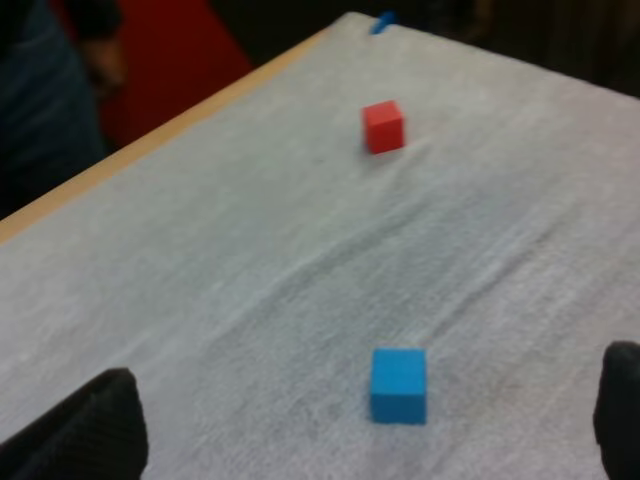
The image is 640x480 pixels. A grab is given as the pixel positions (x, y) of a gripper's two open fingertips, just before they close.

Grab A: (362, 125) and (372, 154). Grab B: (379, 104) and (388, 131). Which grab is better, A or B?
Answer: A

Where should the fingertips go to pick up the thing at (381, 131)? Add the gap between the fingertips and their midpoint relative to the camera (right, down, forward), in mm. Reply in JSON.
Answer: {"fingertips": [[356, 142], [409, 129]], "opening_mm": 63, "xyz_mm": [58, -131, 693]}

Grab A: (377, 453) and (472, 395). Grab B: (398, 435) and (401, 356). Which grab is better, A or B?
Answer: B

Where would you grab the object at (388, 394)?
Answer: [[360, 392], [442, 394]]

